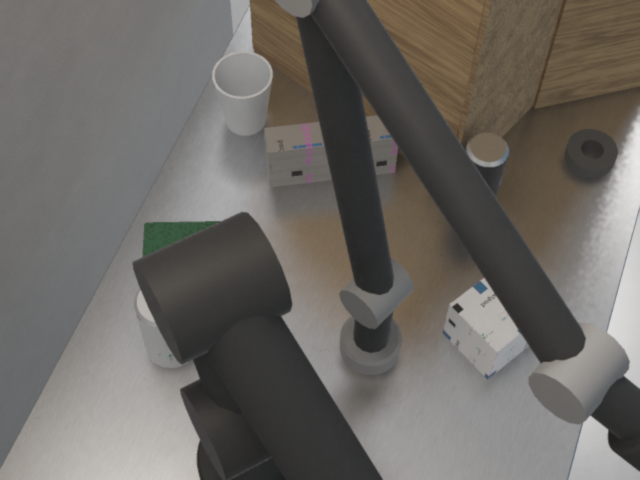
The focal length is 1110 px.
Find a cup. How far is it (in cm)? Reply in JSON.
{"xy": [243, 82], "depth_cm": 154.9}
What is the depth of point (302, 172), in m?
1.494
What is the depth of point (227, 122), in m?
1.549
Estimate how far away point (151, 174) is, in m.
1.824
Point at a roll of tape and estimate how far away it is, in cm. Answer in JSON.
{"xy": [586, 163], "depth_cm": 151.8}
